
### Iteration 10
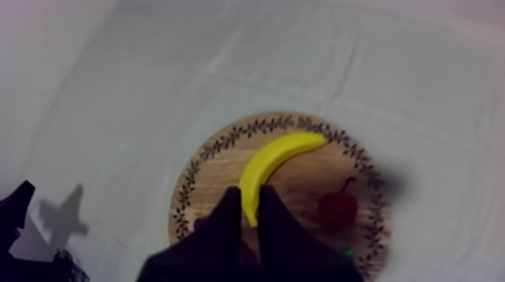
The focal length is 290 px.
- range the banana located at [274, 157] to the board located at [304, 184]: 2.1 in
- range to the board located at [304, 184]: 15.0 in
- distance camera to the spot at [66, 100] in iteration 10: 24.4 in

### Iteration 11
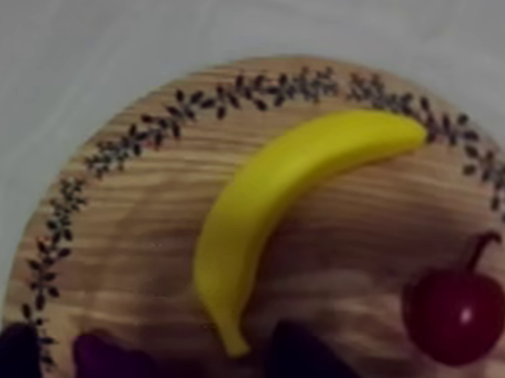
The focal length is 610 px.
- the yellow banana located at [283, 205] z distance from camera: 11.9 in
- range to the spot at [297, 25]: 14.1 in
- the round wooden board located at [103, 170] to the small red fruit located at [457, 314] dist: 8.0 in

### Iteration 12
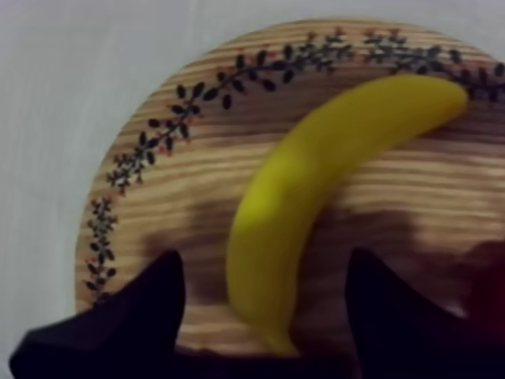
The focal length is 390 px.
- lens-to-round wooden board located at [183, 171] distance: 7.9 in

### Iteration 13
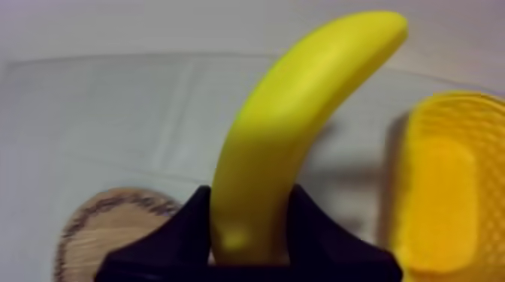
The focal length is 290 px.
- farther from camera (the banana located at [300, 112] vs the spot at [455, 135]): the spot at [455, 135]
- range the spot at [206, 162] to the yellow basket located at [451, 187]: 13.1 in
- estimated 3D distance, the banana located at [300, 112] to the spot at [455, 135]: 13.2 in
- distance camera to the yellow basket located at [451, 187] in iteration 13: 12.7 in
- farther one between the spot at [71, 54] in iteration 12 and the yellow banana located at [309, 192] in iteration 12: the spot at [71, 54] in iteration 12
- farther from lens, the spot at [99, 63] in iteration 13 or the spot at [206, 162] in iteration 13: the spot at [99, 63] in iteration 13
